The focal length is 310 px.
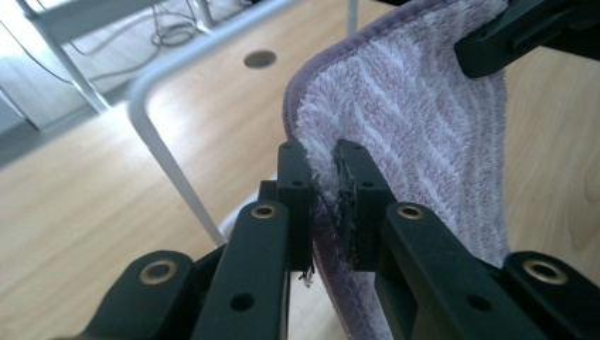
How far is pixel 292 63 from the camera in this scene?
0.443 metres

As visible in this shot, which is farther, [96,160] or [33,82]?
[33,82]

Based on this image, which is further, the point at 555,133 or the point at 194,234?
the point at 555,133

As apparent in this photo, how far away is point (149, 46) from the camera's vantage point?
178.7 centimetres

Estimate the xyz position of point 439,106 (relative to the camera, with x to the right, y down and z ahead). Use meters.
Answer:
(0.063, -0.029, 0.138)

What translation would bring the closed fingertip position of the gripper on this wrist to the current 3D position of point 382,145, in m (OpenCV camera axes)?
(0.024, -0.012, 0.012)

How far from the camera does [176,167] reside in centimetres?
32.8

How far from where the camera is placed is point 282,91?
0.404 m

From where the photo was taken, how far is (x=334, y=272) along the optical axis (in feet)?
0.306

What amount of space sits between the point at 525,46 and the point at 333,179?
0.358ft

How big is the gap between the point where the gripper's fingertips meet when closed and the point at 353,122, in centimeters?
2.3

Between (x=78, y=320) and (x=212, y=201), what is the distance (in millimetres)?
140

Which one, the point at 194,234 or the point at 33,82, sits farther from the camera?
the point at 33,82

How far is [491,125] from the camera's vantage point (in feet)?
0.498

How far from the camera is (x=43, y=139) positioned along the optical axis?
4.313ft

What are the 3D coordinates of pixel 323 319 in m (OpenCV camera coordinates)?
(0.017, 0.111, 0.229)

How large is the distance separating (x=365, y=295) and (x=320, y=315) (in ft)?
0.489

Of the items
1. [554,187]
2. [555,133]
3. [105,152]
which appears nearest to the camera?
[554,187]

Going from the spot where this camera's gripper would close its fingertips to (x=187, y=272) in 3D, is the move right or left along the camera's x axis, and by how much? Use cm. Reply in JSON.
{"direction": "left", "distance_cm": 3.2}

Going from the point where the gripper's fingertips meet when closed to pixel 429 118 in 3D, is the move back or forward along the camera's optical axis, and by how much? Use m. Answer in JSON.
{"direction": "forward", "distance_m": 0.026}

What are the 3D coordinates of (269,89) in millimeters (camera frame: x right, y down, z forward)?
(-40, -106, 408)

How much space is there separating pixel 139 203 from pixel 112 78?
160.2 centimetres

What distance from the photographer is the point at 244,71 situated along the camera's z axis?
1.444ft

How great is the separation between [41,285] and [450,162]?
0.333 m

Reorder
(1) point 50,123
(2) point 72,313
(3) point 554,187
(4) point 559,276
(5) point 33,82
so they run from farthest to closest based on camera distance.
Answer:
(5) point 33,82 → (1) point 50,123 → (3) point 554,187 → (2) point 72,313 → (4) point 559,276

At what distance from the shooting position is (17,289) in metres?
0.262

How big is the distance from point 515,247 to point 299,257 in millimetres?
249
